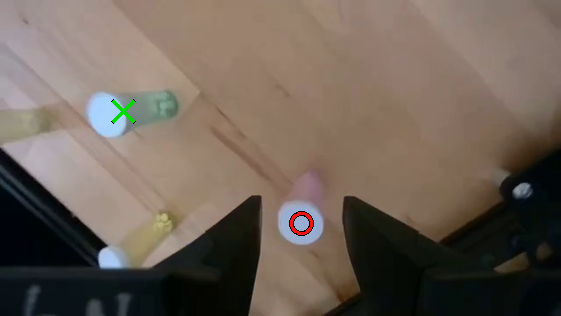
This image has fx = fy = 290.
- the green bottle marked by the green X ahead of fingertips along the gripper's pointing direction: 7 cm.
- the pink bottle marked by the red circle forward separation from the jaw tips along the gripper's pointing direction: 4 cm.
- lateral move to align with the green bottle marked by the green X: Left: 10 cm.
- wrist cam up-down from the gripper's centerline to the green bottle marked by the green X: Up: 2 cm.
